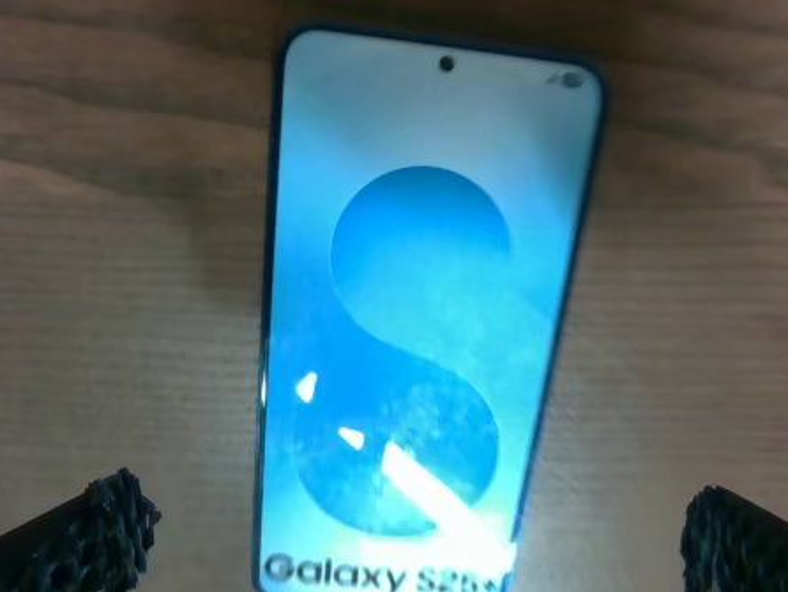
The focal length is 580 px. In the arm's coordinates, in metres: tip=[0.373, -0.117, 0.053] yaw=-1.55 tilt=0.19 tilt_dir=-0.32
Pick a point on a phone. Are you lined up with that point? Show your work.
Phone: at (437, 133)
Where the gripper would land: (398, 392)
Offset right in the picture ≈ 0.008 m
Offset up in the picture ≈ 0.064 m
Picture right, in the arm's axes = (cos(yaw), sin(yaw)) = (cos(-1.55), sin(-1.55)) = (0.021, -1.000)
Picture up, in the arm's axes = (-sin(yaw), cos(yaw)) = (1.000, 0.021)
Move = offset right · picture right + offset up · picture up = 0.008 · (0.021, -1.000) + 0.064 · (1.000, 0.021) = (0.064, -0.007) m
Target = tip + move = (0.373, -0.117) + (0.064, -0.007) = (0.437, -0.124) m
Distance to move = √(0.064² + (-0.007)²) = 0.064 m
Lined up (within 0.02 m)? 0.064 ≥ 0.02, so no
